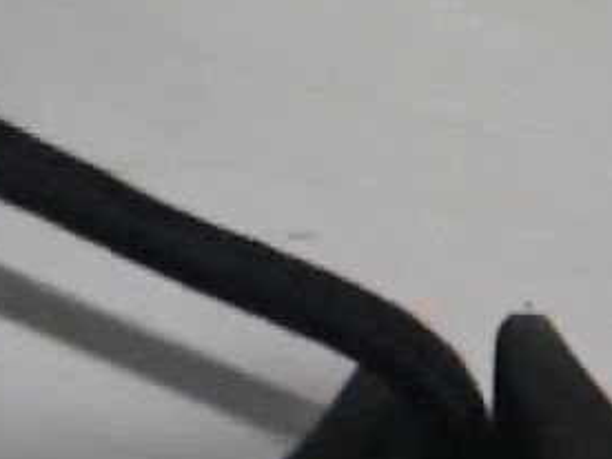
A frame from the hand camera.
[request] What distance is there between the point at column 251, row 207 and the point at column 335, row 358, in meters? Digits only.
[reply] 0.025
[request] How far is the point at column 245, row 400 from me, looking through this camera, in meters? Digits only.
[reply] 0.158
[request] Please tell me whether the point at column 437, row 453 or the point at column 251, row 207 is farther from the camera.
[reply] point at column 251, row 207
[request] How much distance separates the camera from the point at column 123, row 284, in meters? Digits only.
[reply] 0.158
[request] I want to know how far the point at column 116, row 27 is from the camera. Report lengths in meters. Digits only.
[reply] 0.166
